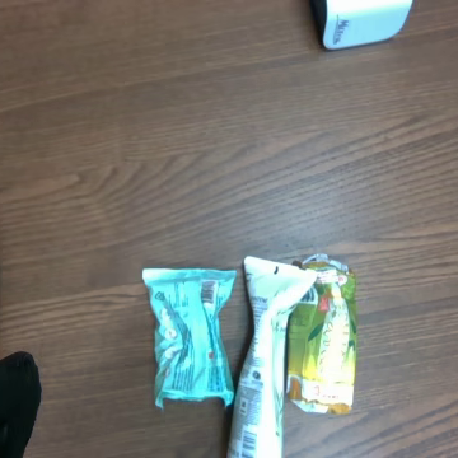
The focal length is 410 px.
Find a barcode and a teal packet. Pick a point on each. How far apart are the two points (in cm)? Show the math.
Barcode: pixel (248, 438), depth ≈ 34.3 cm
Teal packet: pixel (188, 291), depth ≈ 38.0 cm
Difference across the image ≈ 12.9 cm
Depth difference = 38.0 - 34.3 = 3.7 cm
Distance = √(difference across the image² + depth difference²) = √(12.9² + 3.7²) = 13.4 cm
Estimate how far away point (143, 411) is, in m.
0.389
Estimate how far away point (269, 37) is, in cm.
45.7
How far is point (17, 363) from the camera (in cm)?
8.7
